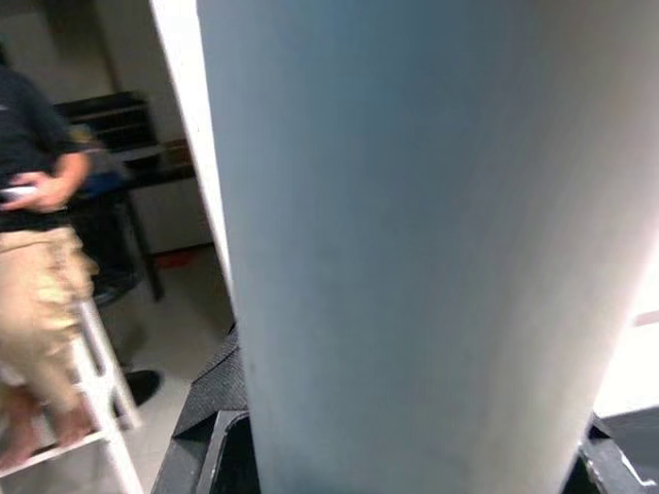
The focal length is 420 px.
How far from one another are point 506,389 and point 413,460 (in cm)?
1.8

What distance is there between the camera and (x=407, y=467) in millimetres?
61

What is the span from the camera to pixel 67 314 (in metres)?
0.98

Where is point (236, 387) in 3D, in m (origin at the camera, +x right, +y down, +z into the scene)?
(-0.016, 0.025, 0.070)

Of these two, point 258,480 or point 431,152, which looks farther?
point 258,480

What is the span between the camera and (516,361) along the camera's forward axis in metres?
0.05

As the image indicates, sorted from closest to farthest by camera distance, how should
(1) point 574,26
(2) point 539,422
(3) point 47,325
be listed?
(1) point 574,26 < (2) point 539,422 < (3) point 47,325

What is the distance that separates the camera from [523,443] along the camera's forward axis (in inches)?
2.38

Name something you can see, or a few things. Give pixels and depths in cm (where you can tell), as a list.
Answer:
- leg (411, 247): 4.7 cm
- person (36, 236)

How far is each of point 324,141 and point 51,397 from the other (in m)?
1.26

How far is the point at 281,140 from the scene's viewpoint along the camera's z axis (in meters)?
0.05

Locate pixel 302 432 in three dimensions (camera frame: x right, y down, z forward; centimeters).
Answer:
(-0.4, 2.9, 6.3)

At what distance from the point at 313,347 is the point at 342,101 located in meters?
0.03

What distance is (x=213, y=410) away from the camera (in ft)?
0.22

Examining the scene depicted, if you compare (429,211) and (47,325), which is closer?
(429,211)

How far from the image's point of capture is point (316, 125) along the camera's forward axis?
0.151 feet

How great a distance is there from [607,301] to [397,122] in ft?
0.12

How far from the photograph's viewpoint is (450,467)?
6.1cm
